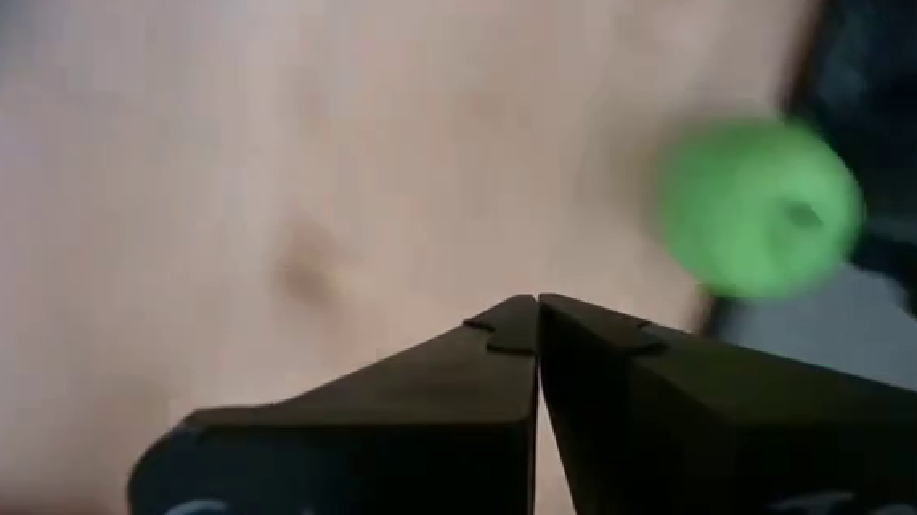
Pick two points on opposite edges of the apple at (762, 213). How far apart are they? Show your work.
Physical size: about 8.7 cm
Opposite edges: (762, 119), (762, 299)
Size in the image = 299 - 119 = 180 px
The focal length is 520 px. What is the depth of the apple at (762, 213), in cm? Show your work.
Distance from the camera = focal length * physical size / size in the image = 520 * 8.7 / 180 = 25.1 cm
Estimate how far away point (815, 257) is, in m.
0.24
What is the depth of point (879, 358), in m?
0.34
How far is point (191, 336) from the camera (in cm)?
27.1
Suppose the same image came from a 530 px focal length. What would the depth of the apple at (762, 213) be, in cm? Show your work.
Distance from the camera = focal length * physical size / size in the image = 530 * 8.7 / 180 = 25.6 cm
